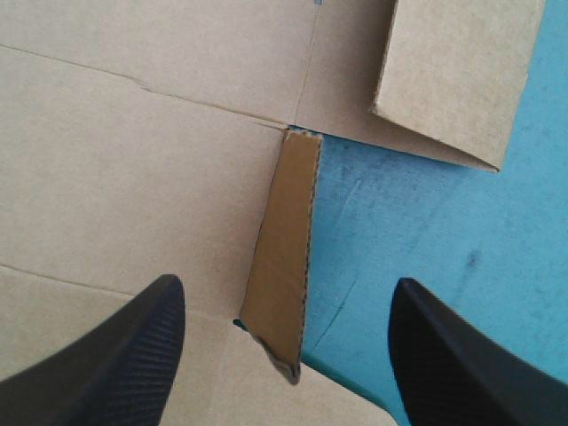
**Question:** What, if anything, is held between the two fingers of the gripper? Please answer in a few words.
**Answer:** Nothing at all

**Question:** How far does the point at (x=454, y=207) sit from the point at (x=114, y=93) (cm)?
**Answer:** 18.1 cm

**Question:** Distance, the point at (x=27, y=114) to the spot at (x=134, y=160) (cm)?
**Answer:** 5.5 cm

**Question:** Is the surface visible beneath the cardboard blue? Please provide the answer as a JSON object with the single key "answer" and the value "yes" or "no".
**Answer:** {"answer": "yes"}

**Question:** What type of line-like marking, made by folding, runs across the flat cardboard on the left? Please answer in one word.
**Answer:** Creases

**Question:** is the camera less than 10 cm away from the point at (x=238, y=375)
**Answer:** No

